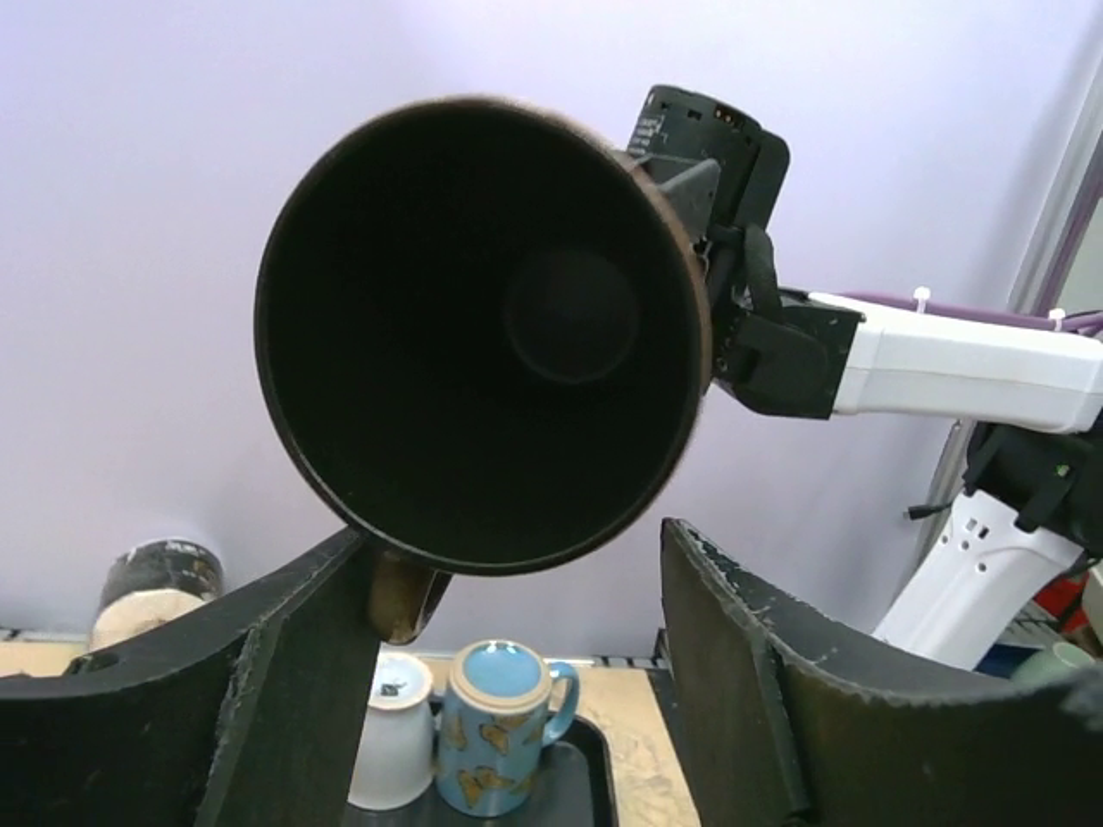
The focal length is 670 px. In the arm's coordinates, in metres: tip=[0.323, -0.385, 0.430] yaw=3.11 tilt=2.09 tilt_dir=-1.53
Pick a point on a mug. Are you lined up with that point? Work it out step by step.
Mug: at (495, 724)
Spot straight below the gripper: (525, 529)
Gap right in the picture ≈ -0.002 m
Gap up in the picture ≈ 0.275 m (measured parallel to the ground, though from here the point appears below the landing spot)
Picture right, in the arm's axes = (cos(yaw), sin(yaw)) = (cos(3.11), sin(3.11)) = (-1.000, 0.032)
Picture up, in the arm's axes = (-sin(yaw), cos(yaw)) = (-0.032, -1.000)
Move = gap right · picture right + gap up · picture up = -0.002 · (-1.000, 0.032) + 0.275 · (-0.032, -1.000) = (-0.007, -0.275) m
New position = tip + move = (0.323, -0.385) + (-0.007, -0.275) = (0.316, -0.660) m
Length of the move = √((-0.007)² + (-0.275)²) = 0.275 m
Lined up (within 0.02 m)? 0.275 ≥ 0.02, so no
